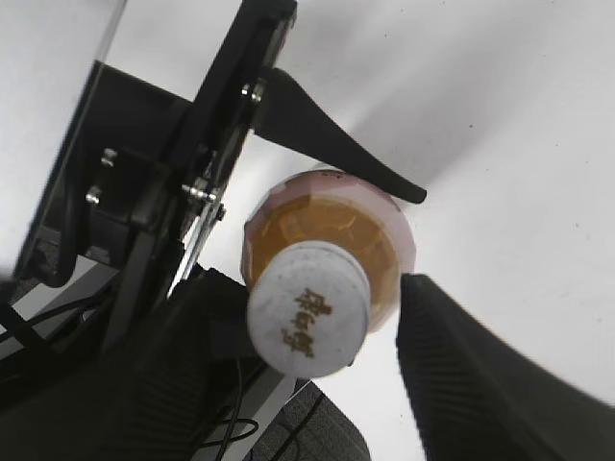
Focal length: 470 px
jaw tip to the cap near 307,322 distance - 1.0 centimetres
